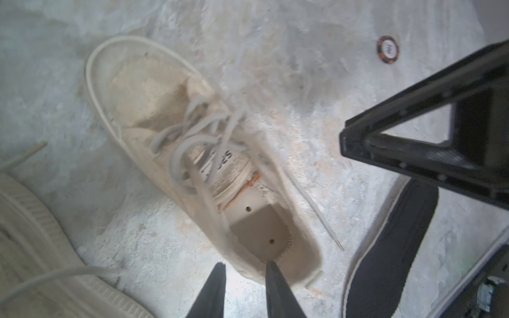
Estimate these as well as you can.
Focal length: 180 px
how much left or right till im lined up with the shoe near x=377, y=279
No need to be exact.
It's 0.17 m right.
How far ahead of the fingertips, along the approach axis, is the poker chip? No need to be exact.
Looks like 0.24 m.
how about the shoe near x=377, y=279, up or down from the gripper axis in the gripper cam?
Down, in the camera frame.
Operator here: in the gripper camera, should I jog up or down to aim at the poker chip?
Move up in the image.
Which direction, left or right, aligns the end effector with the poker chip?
Right for the poker chip.
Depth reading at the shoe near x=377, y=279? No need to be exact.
It's about 0.23 m away.
